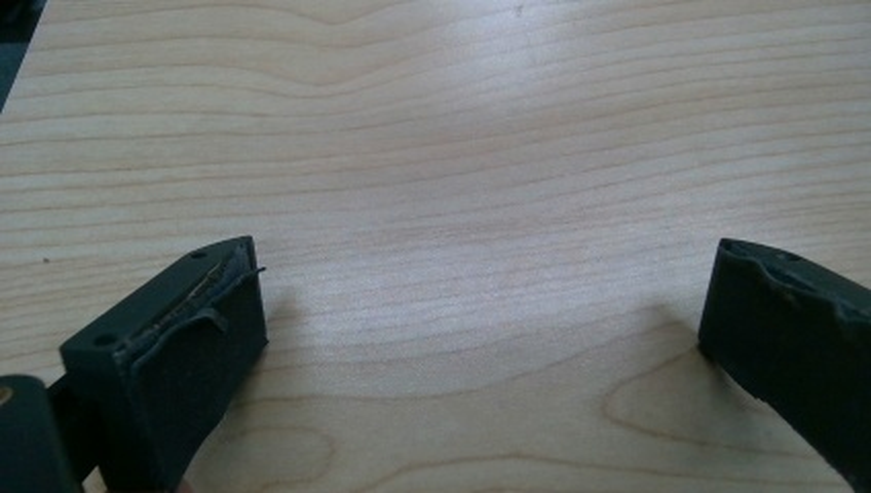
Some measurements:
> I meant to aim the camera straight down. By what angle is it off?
about 23 deg
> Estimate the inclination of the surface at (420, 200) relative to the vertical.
about 90 deg
